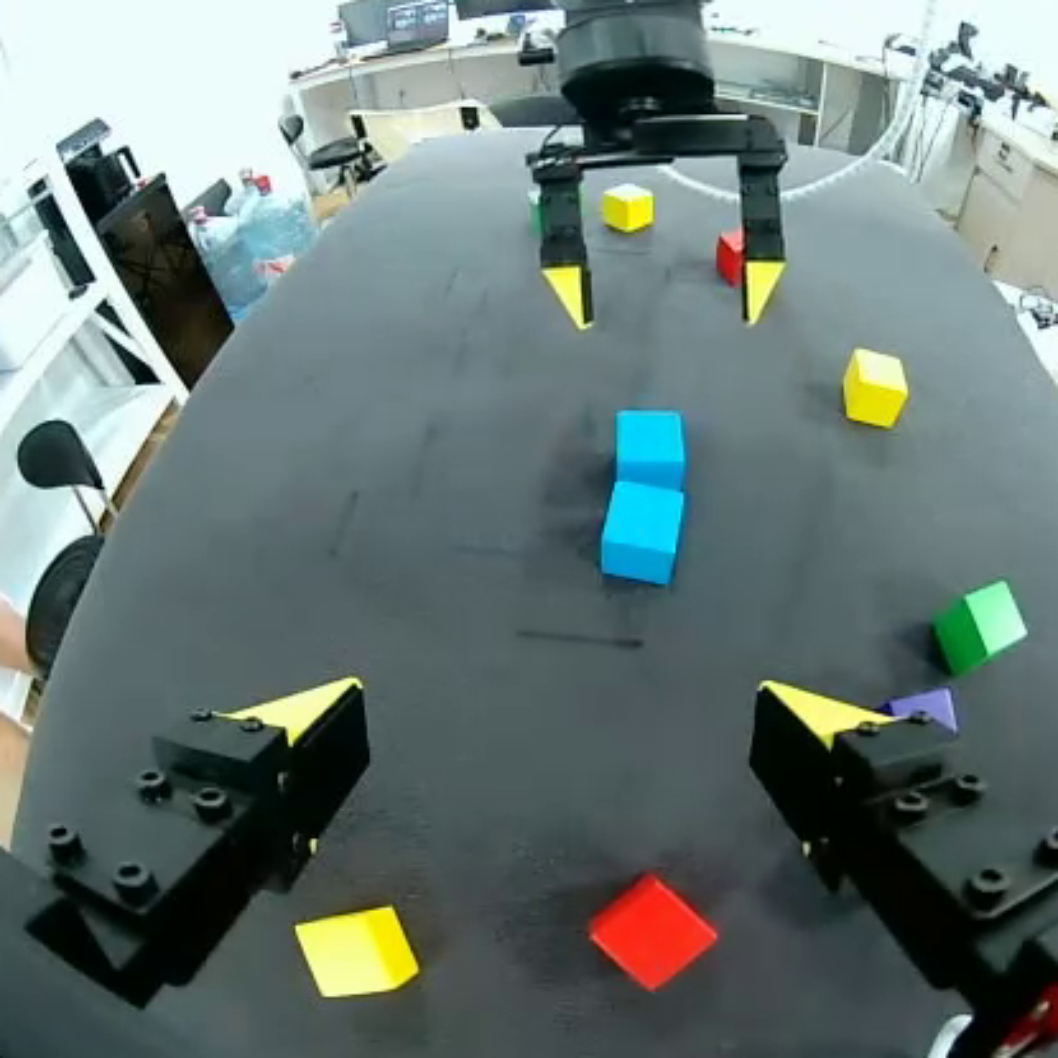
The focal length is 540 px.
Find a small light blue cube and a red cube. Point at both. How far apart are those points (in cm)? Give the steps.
Small light blue cube: at (643, 518), depth ~ 21.6 cm
Red cube: at (648, 929), depth ~ 12.7 cm
Difference in the image plane ~ 12.8 cm
Depth difference = 21.6 - 12.7 = 8.9 cm
Distance = sqrt(difference in the image plane**2 + depth difference**2) = sqrt(12.8**2 + 8.9**2) = 15.6 cm
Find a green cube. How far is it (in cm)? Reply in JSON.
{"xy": [982, 623], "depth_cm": 17.2}
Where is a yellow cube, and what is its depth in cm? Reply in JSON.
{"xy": [875, 378], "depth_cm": 25.4}
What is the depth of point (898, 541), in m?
0.232
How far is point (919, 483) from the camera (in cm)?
25.0
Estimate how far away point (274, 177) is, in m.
1.586
